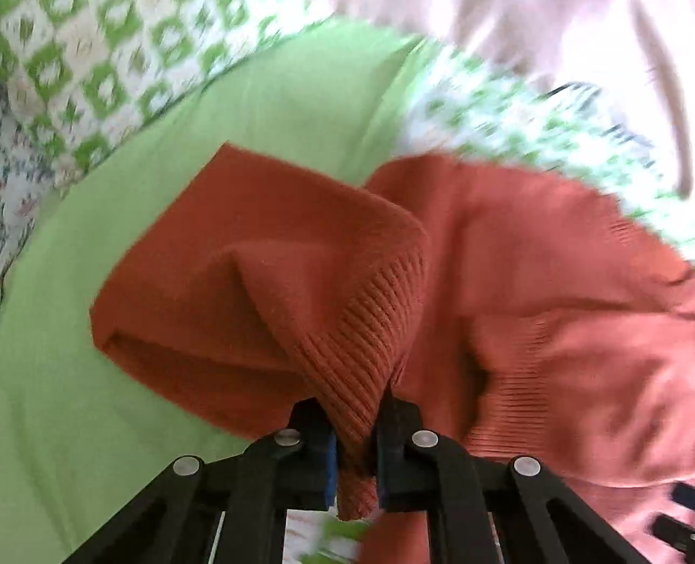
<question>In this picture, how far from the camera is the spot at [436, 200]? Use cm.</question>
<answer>The spot at [436, 200] sits about 19.1 centimeters away.</answer>
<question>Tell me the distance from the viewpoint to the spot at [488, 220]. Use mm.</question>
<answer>213 millimeters.</answer>
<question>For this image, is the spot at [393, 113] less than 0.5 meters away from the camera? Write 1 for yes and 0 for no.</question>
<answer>1</answer>
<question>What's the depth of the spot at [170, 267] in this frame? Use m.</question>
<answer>It's 0.161 meters away.</answer>
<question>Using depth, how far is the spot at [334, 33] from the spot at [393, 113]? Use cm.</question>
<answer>My estimate is 17.4 centimeters.</answer>
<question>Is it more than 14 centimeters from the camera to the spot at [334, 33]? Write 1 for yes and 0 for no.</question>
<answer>1</answer>
